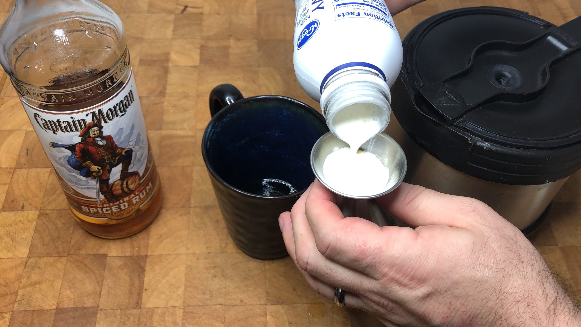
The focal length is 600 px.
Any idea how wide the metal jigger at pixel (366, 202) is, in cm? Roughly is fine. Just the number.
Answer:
5
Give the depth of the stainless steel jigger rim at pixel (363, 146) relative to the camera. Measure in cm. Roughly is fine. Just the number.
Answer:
32
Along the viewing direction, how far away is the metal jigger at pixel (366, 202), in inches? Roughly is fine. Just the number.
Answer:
13
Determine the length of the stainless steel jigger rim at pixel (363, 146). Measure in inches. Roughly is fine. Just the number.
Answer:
2
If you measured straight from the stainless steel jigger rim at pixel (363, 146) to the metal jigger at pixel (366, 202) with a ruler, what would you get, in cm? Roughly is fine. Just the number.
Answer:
3
